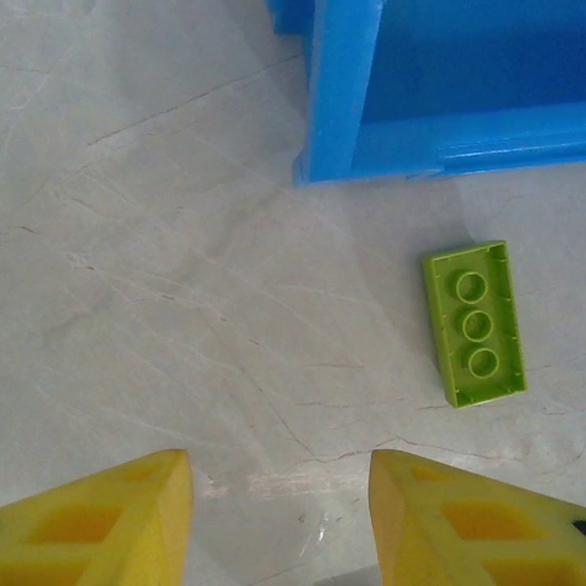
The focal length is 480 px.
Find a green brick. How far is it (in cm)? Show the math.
Location: (469, 280)
Edges: (463, 249), (488, 399)
Size in the image = sqrt((488 - 463)^2 + (399 - 249)^2) = 152 px
Actual size ≈ 6.3 cm
Depth = focal length * actual size / size in the image = 480 * 6.3 / 152 = 19.9 cm
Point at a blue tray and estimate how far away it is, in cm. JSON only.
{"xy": [427, 88], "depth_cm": 18.7}
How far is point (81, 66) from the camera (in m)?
0.177
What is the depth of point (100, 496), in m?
0.071
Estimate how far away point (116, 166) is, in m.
0.183
